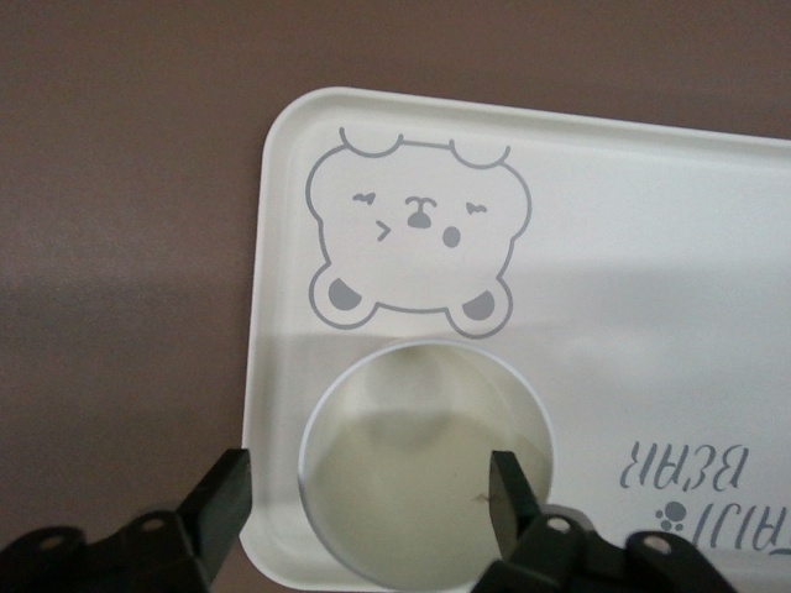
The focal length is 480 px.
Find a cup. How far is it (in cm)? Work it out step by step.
Pixel: (402, 435)
Endpoints: (340, 560), (504, 362)
Size in pixels = √((504 - 340)² + (560 - 362)²) = 257 px
Actual size ≈ 11.0 cm
Distance = focal length · actual size / size in pixels = 480 · 11.0 / 257 = 20.5 cm
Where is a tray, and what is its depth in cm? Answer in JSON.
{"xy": [613, 262], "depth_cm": 22.9}
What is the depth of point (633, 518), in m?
0.234
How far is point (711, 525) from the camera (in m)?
0.239
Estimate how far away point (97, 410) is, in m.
0.214
